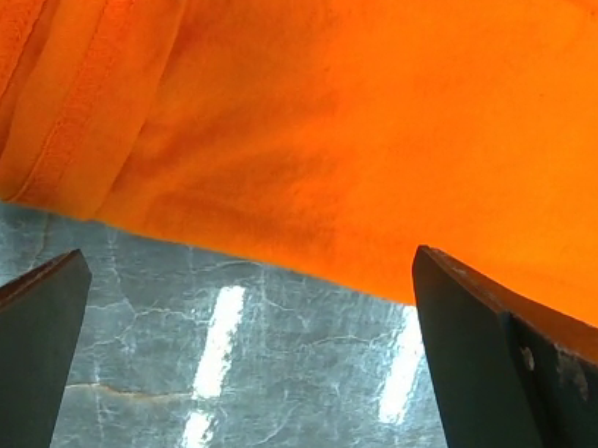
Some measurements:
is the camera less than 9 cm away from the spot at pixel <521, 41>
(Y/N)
N
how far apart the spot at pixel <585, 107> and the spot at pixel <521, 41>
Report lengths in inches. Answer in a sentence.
The straight-line distance between the spot at pixel <585, 107> and the spot at pixel <521, 41> is 1.4 in.
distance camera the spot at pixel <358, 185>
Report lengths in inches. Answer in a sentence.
The spot at pixel <358, 185> appears at a camera distance of 7.3 in.
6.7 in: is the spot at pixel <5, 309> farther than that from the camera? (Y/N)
N
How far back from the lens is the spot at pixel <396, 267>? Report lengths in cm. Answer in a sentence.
The range from the camera to the spot at pixel <396, 267> is 19.6 cm.
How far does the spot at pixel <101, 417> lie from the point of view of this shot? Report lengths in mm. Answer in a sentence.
From the viewpoint of this photo, the spot at pixel <101, 417> is 179 mm away.
